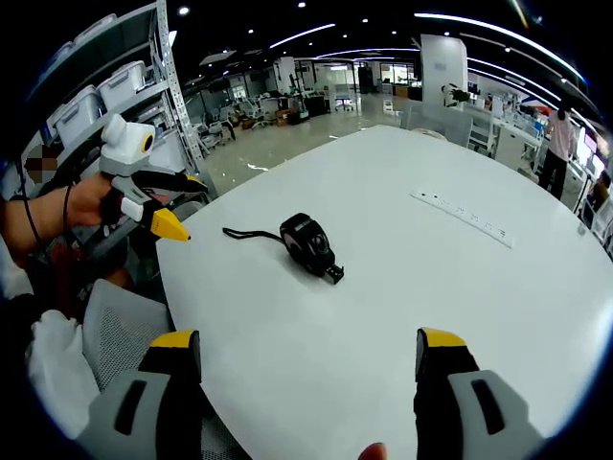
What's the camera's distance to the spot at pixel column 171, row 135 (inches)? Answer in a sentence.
Seen from the camera, the spot at pixel column 171, row 135 lies at a depth of 32.8 in.
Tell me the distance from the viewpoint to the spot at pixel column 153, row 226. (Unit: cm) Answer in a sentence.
The distance from the camera to the spot at pixel column 153, row 226 is 18.3 cm.
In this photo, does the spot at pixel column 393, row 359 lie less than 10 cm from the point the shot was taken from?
No
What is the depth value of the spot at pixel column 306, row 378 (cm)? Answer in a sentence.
The camera sees the spot at pixel column 306, row 378 at a depth of 21.3 cm.
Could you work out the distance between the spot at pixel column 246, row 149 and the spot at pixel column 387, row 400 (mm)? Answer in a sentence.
In the real scene, the spot at pixel column 246, row 149 and the spot at pixel column 387, row 400 are separated by 3977 mm, point to point.
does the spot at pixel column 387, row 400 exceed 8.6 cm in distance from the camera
Yes
